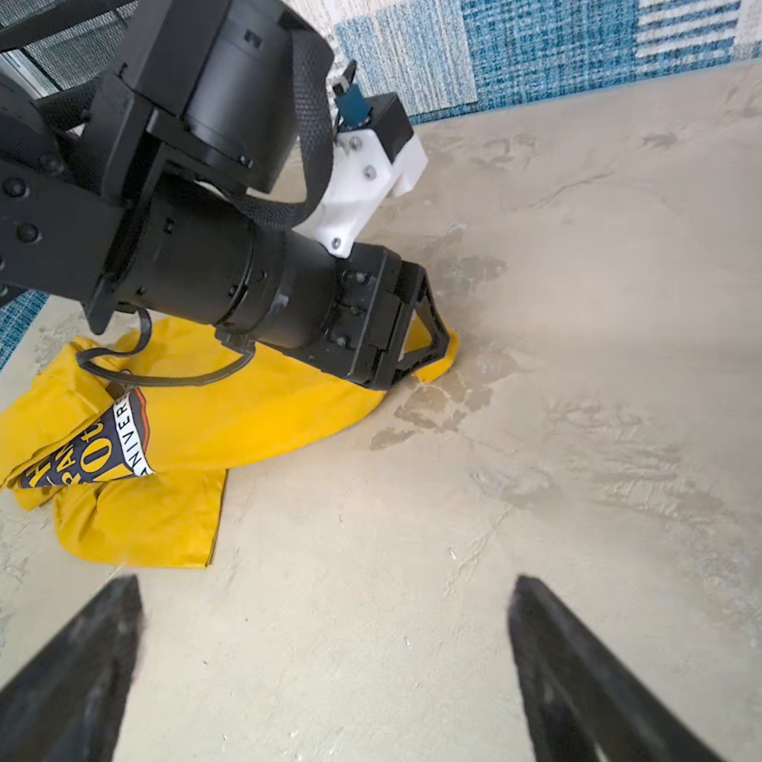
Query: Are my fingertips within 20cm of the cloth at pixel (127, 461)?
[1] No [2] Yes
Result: [1]
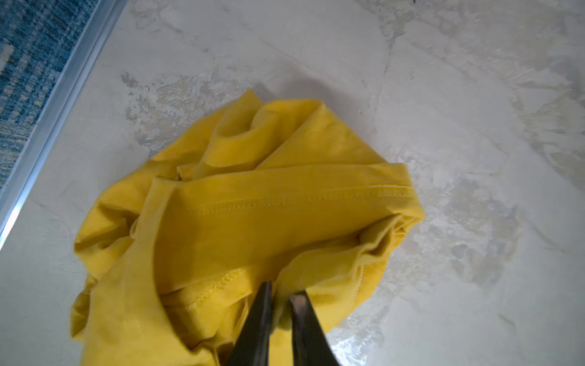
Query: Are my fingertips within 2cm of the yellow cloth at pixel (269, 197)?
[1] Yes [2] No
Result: [2]
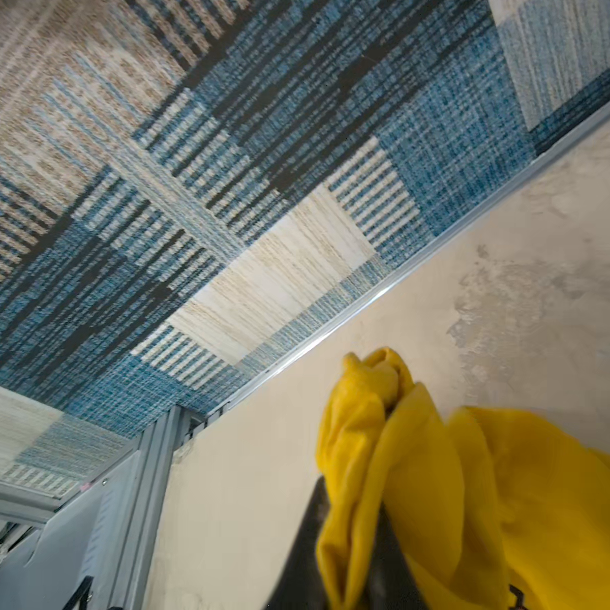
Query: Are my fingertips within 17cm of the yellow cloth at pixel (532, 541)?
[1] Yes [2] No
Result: [1]
